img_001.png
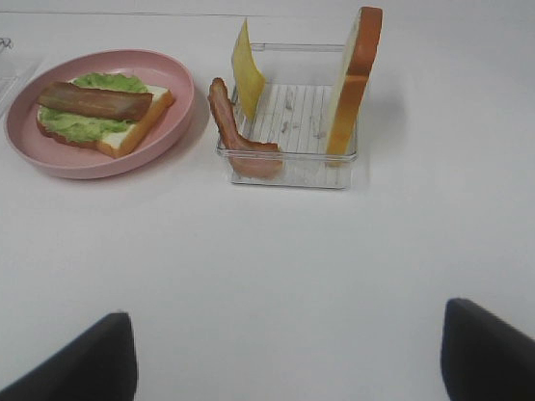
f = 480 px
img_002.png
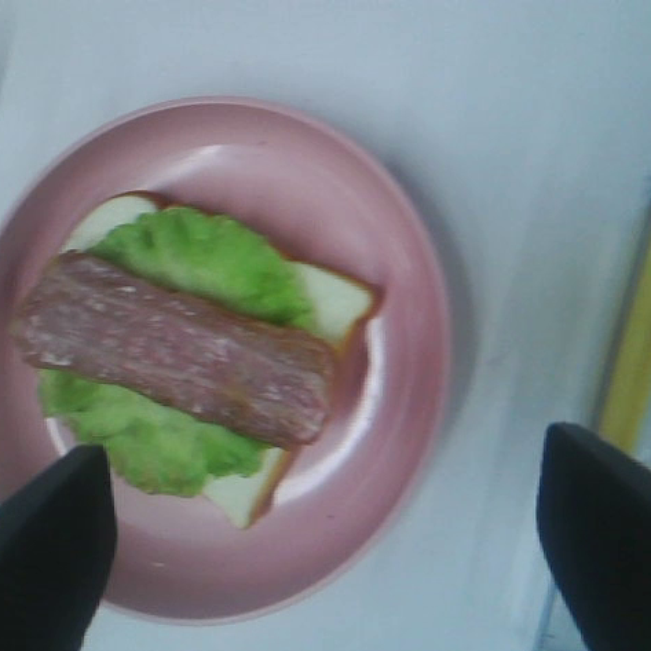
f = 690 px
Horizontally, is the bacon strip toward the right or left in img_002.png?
Left.
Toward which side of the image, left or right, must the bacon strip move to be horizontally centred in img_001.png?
Right.
